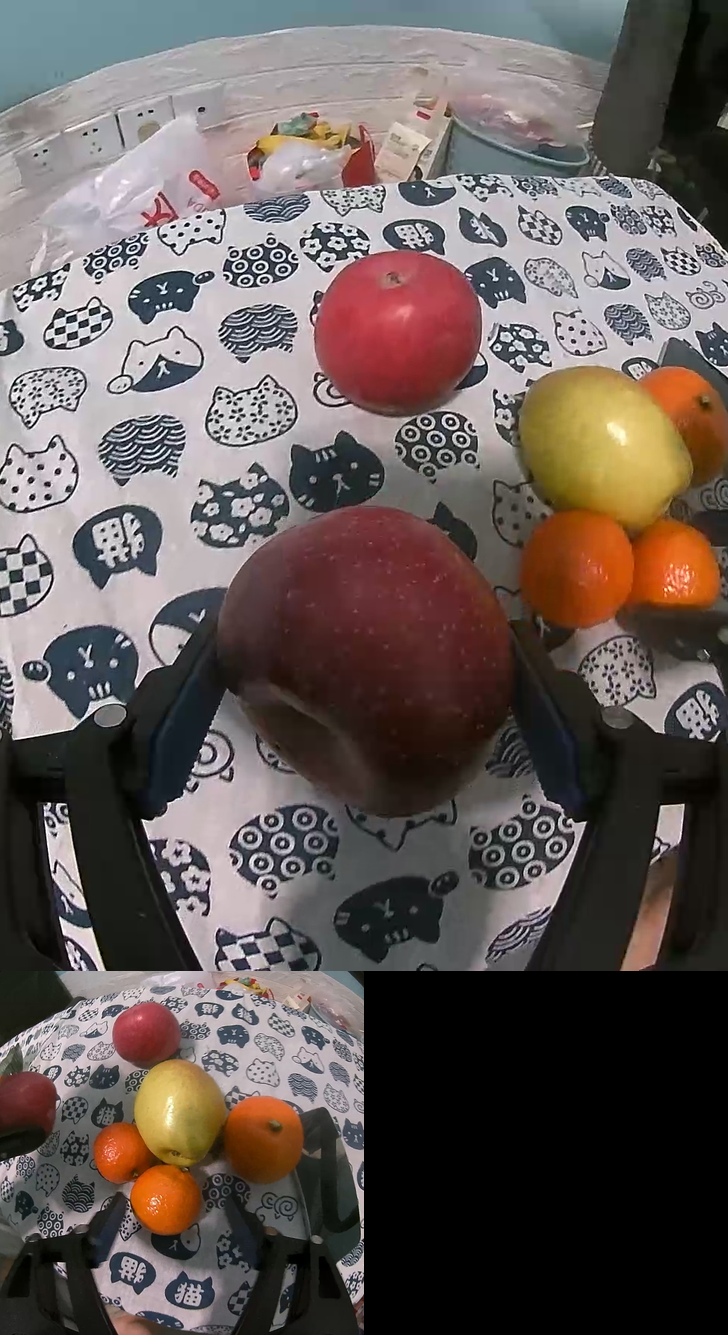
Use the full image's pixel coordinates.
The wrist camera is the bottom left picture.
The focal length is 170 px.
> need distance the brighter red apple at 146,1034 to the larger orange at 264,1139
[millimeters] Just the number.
127
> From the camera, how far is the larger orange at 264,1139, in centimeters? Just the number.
9.4
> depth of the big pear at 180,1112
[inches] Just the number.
3.6
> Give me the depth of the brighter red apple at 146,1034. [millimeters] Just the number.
123
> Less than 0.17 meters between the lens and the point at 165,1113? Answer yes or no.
Yes
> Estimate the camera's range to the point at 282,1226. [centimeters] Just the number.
12.3
